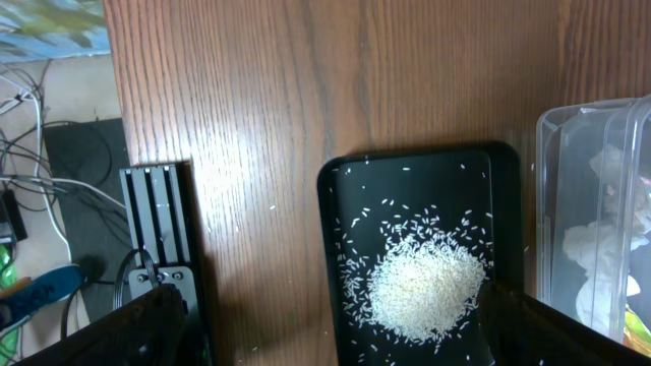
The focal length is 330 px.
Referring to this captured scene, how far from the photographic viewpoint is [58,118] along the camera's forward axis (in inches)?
51.10

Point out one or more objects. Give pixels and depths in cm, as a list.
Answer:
- black mount (158,218): 34.2 cm
- rice (426,290): 35.9 cm

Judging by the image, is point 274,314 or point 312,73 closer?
point 312,73

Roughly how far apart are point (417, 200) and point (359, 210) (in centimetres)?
6.1

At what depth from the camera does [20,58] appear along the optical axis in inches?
47.08

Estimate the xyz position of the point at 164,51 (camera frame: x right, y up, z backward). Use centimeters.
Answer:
(-16.7, 13.5, -33.6)

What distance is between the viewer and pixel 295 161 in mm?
348

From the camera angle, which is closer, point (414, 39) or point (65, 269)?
point (414, 39)

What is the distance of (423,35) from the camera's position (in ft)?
1.07

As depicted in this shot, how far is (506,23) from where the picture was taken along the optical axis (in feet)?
1.06

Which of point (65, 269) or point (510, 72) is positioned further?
point (65, 269)

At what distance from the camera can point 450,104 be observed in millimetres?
336

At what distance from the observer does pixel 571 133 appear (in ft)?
1.05

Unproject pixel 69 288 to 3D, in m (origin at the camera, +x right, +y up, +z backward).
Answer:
(-1.016, -0.413, -1.286)

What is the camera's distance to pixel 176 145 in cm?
34.9

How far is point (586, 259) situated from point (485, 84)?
199 mm

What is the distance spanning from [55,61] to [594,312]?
5.680 feet

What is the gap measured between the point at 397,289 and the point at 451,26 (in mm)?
277
